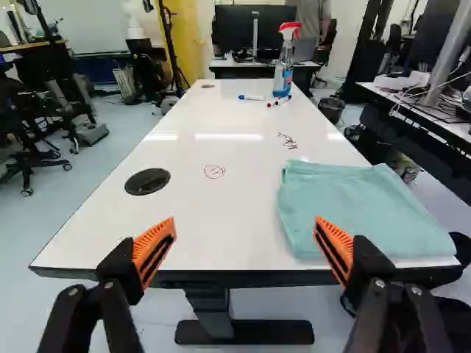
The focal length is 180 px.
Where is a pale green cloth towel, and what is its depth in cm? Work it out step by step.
Pixel: (346, 207)
Edges: (277, 209), (427, 211)
Apparent span = √((427 − 277)² + (211 − 209)²) = 150 px
Actual span ≈ 24.2 cm
Depth = focal length × actual span / apparent span = 180 × 24.2 / 150 = 29.0 cm
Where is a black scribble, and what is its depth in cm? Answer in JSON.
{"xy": [287, 140], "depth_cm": 50.3}
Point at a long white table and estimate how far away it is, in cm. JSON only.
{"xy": [214, 251], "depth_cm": 24.8}
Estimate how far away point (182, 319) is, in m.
0.790
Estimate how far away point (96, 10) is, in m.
3.431
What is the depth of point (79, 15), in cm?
342.6
